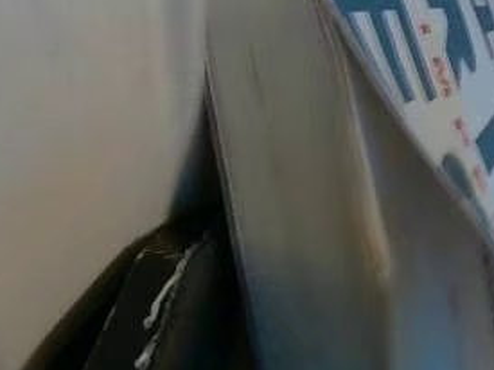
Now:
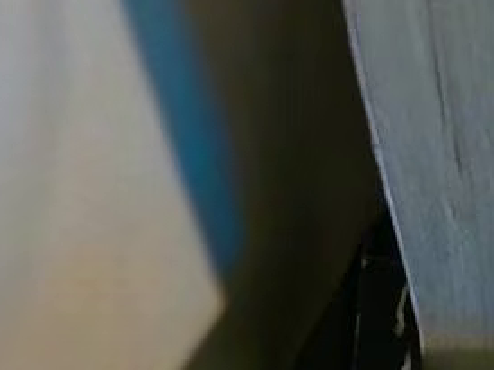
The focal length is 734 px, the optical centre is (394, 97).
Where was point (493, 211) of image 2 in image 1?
out of view
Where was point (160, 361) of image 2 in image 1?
out of view
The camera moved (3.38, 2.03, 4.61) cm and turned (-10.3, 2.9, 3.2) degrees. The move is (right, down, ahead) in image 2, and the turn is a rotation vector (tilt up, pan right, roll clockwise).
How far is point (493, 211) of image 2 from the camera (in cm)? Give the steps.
In image 1: out of view, so can't triangulate
Depth ≈ 6.3 cm
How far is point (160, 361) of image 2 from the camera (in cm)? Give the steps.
In image 1: out of view, so can't triangulate
Depth ≈ 8.2 cm
